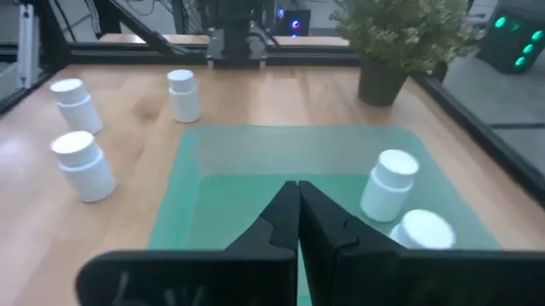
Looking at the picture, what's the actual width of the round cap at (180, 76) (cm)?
It's about 3.5 cm across.
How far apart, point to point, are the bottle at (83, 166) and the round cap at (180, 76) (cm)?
Roughly 17.4 cm.
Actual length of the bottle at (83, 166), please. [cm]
around 7.5 cm
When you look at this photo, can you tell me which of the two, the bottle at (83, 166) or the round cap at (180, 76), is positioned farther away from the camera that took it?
The round cap is further away.
